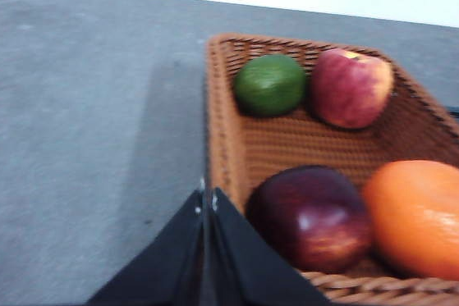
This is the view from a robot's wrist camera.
### Would you mind estimating how wide the green fruit at (270,85) is?
7.0 cm

### Which of the dark purple fruit at (311,216) and the green fruit at (270,85) is at the front, depth-wise?
The dark purple fruit

